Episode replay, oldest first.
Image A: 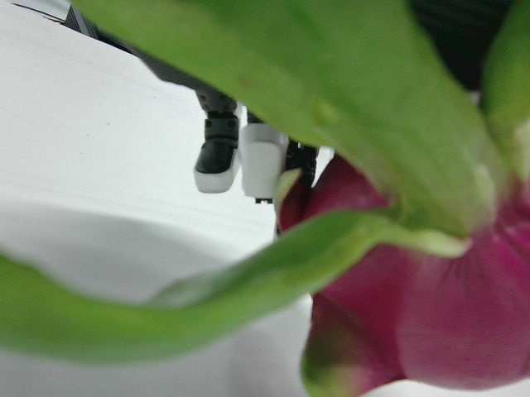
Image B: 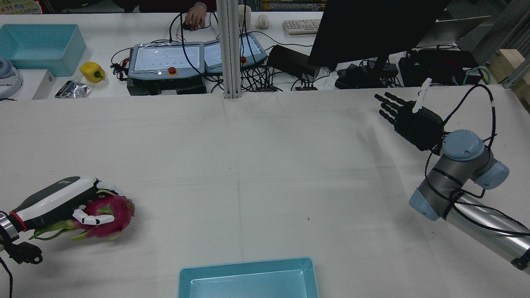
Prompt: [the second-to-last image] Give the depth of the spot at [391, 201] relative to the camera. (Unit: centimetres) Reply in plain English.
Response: It's 8.9 centimetres away.

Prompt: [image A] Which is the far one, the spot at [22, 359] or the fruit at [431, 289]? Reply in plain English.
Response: The spot at [22, 359] is further away.

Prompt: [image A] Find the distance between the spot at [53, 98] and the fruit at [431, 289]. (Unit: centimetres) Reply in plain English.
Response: My estimate is 32.9 centimetres.

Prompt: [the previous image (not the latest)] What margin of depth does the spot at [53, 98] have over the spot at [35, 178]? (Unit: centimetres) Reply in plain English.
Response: The spot at [53, 98] is farther by 9.6 centimetres.

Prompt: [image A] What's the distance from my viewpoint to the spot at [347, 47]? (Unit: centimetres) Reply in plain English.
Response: 6.7 centimetres or so.

